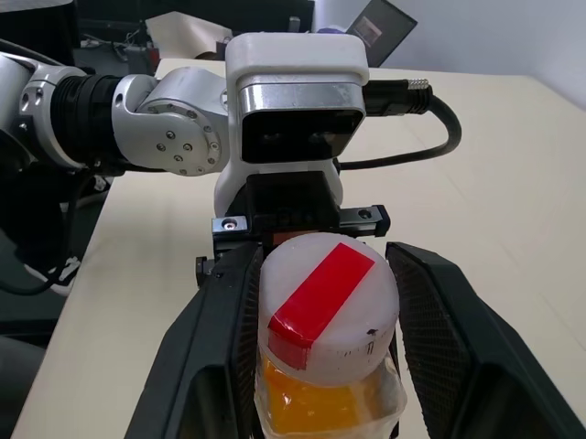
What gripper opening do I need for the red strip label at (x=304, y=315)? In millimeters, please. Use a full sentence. To grasp the red strip label at (x=304, y=315), the gripper must open about 11mm.
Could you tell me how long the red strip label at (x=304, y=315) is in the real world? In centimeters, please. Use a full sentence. Physically, the red strip label at (x=304, y=315) is about 3.4cm in length.
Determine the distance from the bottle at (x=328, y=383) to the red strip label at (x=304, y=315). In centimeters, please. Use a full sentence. A straight line from the bottle at (x=328, y=383) to the red strip label at (x=304, y=315) would be 1.9cm long.
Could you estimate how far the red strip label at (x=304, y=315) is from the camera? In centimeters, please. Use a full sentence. The range from the camera to the red strip label at (x=304, y=315) is 8.3cm.
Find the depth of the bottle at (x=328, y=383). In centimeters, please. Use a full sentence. The distance from the camera to the bottle at (x=328, y=383) is 8.7cm.
